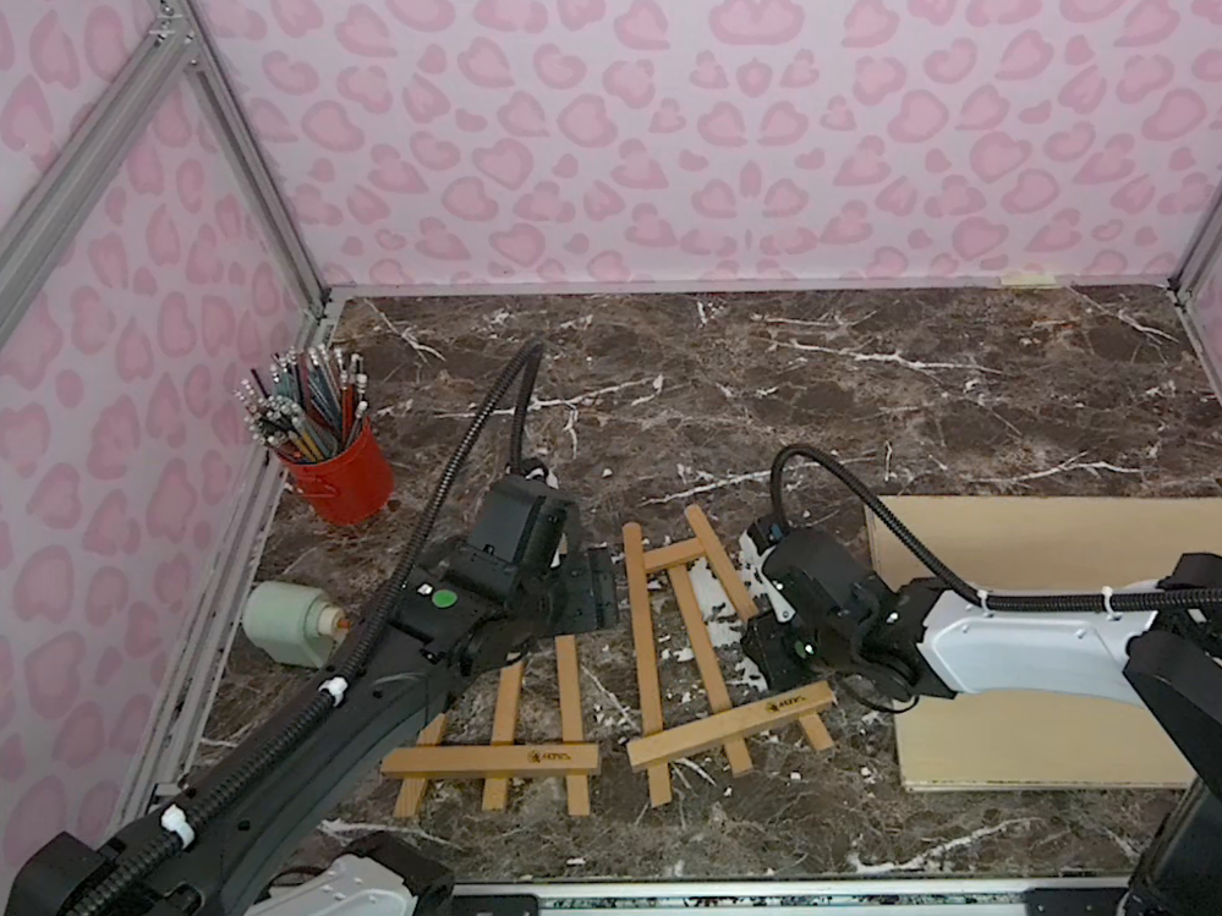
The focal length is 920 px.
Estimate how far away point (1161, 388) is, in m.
1.127
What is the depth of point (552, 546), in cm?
66.4
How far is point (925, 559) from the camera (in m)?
0.657
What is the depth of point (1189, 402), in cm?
111.1
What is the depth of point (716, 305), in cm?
122.2
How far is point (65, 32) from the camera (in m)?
0.814
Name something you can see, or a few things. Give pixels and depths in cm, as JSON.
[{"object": "coloured pencils bundle", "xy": [310, 404], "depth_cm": 97.3}, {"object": "red metal bucket", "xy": [349, 488], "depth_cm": 96.1}, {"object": "white glue bottle", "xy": [280, 619], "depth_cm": 83.8}]
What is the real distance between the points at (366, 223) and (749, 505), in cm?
62.3
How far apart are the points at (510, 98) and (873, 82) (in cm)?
41.8
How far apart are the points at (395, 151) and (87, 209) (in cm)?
38.0
